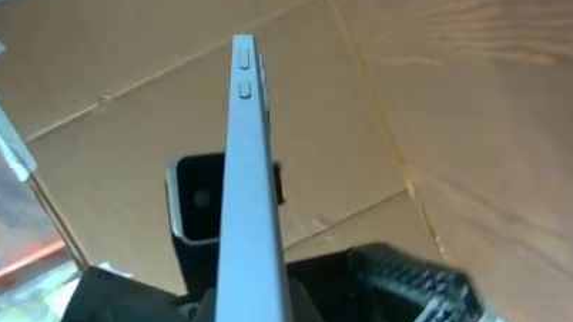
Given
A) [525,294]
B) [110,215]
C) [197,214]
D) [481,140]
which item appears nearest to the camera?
[197,214]

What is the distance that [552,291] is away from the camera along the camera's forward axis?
56.1 cm

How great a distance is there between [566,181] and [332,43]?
0.454 meters

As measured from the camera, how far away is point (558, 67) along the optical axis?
1.203 ft

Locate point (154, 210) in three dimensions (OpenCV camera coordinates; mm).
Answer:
(-236, 88, 810)

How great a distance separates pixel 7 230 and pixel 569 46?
84.9 centimetres

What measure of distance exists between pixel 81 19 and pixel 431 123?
0.560 meters

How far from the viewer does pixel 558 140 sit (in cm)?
41.0

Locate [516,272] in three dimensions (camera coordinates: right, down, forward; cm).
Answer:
(29.3, 14.3, 62.7)

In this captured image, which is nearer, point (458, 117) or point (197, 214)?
point (197, 214)

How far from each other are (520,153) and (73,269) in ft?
2.417

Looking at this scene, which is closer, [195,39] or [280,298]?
[280,298]

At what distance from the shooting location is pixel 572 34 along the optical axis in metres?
0.337

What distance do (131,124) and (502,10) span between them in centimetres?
58.2

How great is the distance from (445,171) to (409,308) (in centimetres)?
53.2

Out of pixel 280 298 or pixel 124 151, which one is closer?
pixel 280 298

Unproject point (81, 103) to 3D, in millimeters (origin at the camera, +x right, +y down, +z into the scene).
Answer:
(-345, -97, 747)

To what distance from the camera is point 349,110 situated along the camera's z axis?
2.703ft

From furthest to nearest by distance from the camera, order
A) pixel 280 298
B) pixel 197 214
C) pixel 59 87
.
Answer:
pixel 59 87 → pixel 197 214 → pixel 280 298

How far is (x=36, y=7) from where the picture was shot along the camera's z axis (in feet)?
2.297

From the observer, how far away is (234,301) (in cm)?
6.7

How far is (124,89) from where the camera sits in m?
0.752

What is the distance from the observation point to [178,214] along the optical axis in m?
0.217
